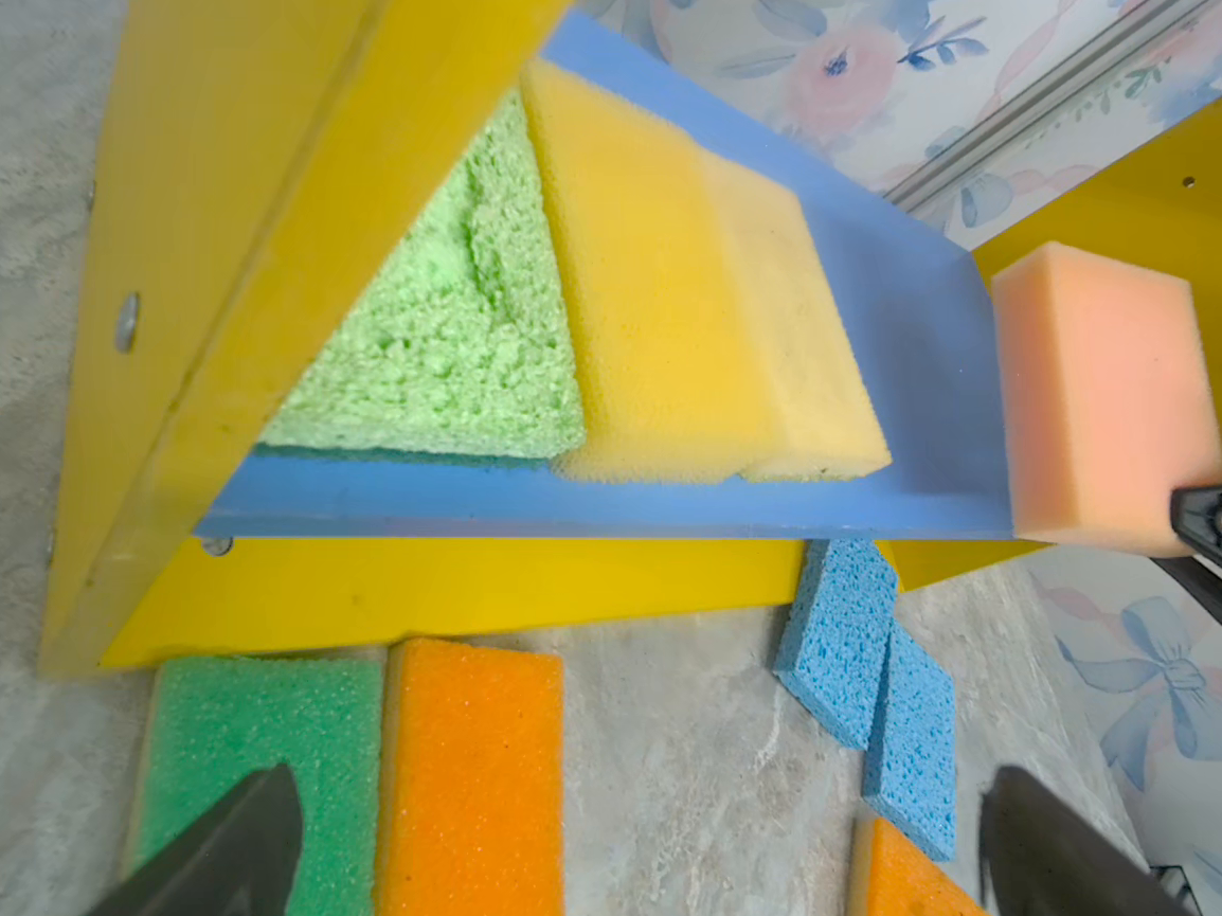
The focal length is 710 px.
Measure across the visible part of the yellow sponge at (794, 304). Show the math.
True span ≈ 11.5 cm
Opposite edges: (777, 183), (819, 478)
Span in the image = sqrt((819 - 777)^2 + (478 - 183)^2) = 298 px
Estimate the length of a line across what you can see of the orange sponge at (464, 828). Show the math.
True span ≈ 6.9 cm
Opposite edges: (379, 828), (561, 828)
Span in the image = 561 - 379 = 182 px
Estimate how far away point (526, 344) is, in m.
0.165
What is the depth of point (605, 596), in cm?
34.6
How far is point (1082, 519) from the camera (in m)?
0.246
